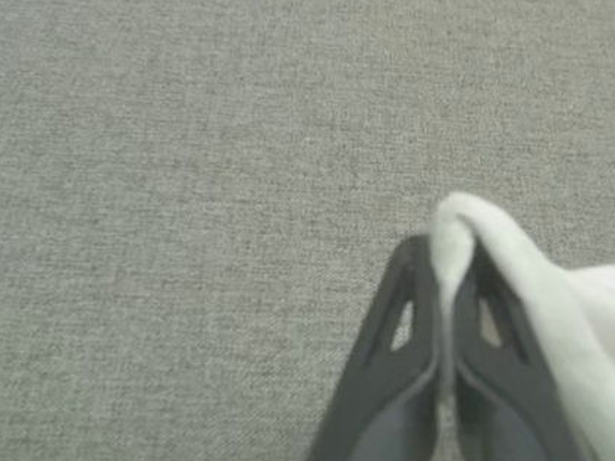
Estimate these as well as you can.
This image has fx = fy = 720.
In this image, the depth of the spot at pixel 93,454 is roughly 15.4 centimetres.
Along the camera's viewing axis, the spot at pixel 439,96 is 21.1 centimetres out.
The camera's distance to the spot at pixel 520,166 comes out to 19.4 centimetres.
